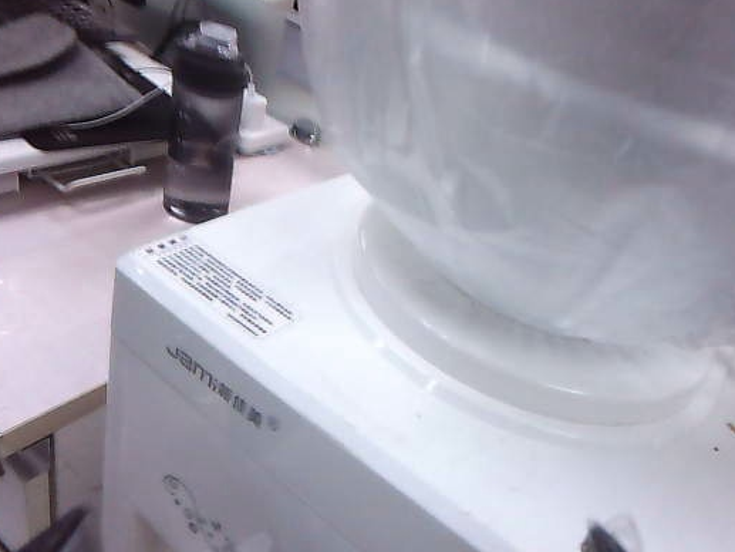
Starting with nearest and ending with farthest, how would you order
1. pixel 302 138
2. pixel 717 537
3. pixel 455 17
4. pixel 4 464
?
pixel 455 17
pixel 717 537
pixel 4 464
pixel 302 138

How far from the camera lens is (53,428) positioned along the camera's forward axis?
0.49m

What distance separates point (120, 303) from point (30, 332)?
28.1 centimetres

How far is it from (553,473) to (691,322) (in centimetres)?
7.8

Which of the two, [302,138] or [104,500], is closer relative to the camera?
[104,500]

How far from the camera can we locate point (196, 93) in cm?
66.7

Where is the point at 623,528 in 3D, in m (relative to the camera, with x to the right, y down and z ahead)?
(0.094, 0.093, 0.235)

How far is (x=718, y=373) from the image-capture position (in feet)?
1.06

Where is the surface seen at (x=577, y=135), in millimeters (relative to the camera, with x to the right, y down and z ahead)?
(61, -41, 186)

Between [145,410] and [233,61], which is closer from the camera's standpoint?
[145,410]

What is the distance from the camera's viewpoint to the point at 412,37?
0.684 feet

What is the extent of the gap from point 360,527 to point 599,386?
11.5 centimetres

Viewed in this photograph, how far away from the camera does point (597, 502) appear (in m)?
0.24

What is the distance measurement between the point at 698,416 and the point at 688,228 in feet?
0.47

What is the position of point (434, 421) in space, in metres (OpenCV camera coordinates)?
(0.027, 0.059, 0.258)

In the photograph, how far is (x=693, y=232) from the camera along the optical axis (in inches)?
7.62

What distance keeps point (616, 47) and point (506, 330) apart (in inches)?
5.51

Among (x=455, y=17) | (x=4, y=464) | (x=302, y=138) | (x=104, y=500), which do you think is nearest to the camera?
(x=455, y=17)

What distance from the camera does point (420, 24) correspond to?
20.4 cm

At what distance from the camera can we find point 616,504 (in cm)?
24.4

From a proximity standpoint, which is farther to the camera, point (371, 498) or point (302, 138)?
point (302, 138)

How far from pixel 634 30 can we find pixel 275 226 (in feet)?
0.73

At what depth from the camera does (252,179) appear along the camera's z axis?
0.86 meters
